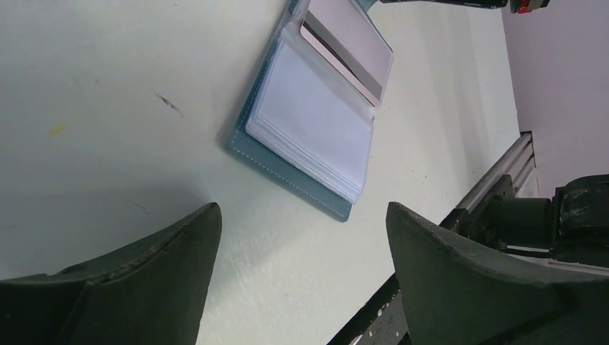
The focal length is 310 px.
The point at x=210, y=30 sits 157 mm from the camera.
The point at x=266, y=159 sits 171 mm from the camera.
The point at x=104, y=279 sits 65 mm from the camera.
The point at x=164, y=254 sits 90 mm from the camera.
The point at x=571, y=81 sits 546 mm from the camera.
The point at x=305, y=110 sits 185 mm from the camera.
